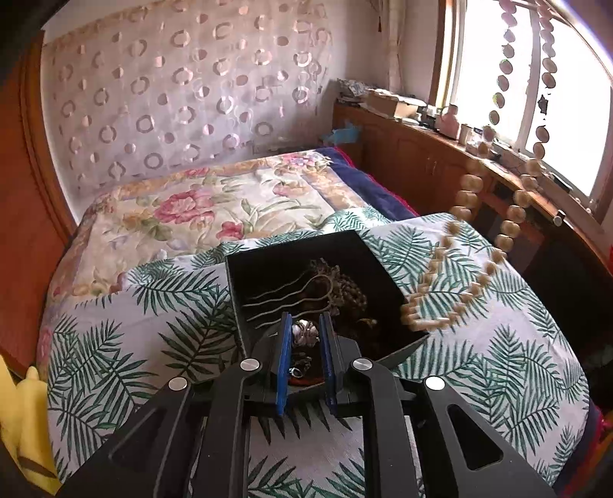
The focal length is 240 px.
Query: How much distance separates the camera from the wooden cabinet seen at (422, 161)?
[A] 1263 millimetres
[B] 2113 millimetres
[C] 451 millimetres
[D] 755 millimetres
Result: [A] 1263 millimetres
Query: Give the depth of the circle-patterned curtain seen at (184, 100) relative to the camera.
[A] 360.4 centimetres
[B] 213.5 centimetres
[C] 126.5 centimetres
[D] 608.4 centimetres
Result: [C] 126.5 centimetres
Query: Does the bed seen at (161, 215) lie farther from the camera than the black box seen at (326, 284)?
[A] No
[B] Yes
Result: [B] Yes
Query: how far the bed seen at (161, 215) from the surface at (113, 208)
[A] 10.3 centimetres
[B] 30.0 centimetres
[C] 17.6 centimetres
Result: [B] 30.0 centimetres
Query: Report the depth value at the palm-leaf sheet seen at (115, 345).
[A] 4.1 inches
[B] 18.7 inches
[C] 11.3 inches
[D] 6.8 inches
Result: [D] 6.8 inches
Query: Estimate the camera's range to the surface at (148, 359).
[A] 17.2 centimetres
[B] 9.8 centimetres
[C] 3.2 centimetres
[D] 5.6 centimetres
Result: [A] 17.2 centimetres
